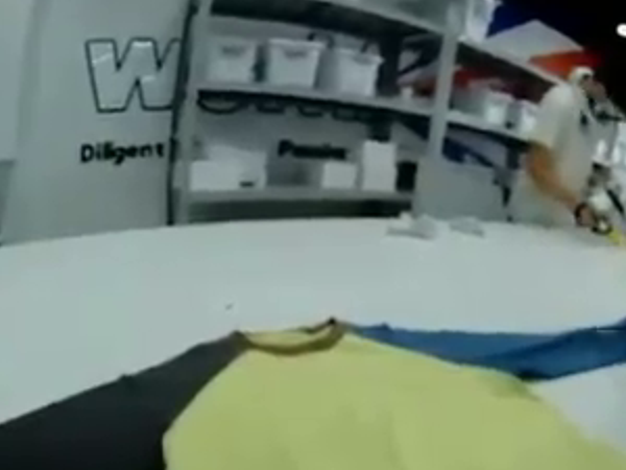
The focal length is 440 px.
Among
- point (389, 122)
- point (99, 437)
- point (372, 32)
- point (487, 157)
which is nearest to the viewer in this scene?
point (99, 437)

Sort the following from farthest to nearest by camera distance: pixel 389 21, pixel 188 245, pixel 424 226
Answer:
pixel 389 21 > pixel 424 226 > pixel 188 245

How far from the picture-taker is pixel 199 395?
360 millimetres

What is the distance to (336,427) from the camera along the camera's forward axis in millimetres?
324

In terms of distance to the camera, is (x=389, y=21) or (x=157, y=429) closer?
(x=157, y=429)

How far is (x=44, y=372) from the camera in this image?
38.5cm

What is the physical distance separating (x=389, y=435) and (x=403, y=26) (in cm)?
273.3

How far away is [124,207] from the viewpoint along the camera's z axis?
8.418ft

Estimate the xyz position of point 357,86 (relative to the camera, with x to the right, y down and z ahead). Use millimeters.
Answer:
(218, -840, 2404)

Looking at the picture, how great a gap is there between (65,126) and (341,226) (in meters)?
2.030

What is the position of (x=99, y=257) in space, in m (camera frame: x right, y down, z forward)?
(-0.424, 0.025, 0.805)

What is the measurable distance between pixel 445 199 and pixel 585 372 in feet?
3.871

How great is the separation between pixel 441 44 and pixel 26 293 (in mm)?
2743

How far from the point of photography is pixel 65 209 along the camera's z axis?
7.851 feet

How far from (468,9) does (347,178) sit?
149.9 cm

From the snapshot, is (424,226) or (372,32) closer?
(424,226)

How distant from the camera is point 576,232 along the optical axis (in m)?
1.586

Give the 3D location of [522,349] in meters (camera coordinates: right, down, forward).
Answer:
(0.249, 0.133, 0.474)

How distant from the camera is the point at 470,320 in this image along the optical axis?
0.566 m

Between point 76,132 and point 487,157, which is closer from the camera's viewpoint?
point 76,132

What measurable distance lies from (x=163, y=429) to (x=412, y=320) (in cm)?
35.3

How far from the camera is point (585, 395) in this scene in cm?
37.1

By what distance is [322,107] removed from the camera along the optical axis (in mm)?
3022
